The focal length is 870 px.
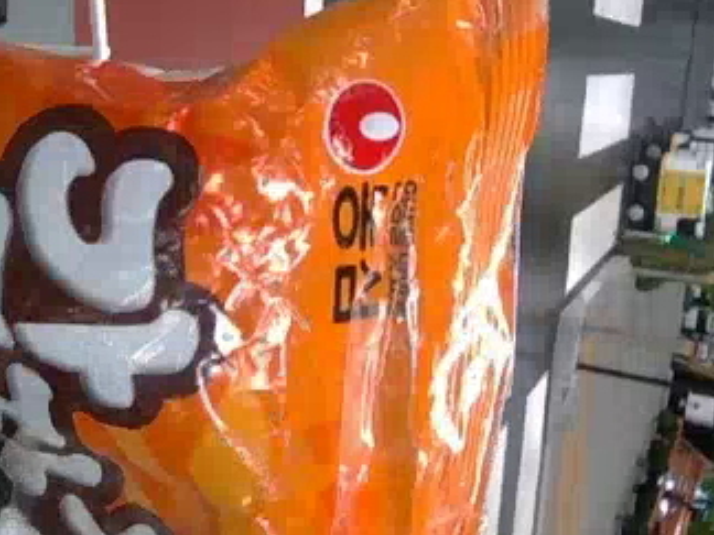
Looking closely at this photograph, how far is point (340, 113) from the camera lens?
0.141m

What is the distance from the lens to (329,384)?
0.488 ft

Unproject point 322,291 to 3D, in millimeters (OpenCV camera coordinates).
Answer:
(-6, 4, 145)

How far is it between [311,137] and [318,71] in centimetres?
1.1

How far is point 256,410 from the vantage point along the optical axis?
0.144 metres

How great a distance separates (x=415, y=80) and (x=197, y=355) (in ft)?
0.194

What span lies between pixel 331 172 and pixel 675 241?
7352 mm

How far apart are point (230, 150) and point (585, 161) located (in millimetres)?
5680

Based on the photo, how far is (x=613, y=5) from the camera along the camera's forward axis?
18.139 feet

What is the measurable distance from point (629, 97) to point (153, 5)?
5.271 metres

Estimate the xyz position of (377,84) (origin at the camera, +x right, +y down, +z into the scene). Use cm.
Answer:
(0.3, -3.1, 14.4)

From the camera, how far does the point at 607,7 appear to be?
17.771 ft

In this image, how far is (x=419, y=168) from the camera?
15.2 centimetres

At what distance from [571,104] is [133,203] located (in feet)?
17.007

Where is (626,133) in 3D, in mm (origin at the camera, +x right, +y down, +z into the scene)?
(2029, -1020, 6519)

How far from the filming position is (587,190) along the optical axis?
5770mm

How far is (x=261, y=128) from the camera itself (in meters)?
0.137

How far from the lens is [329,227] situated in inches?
5.66
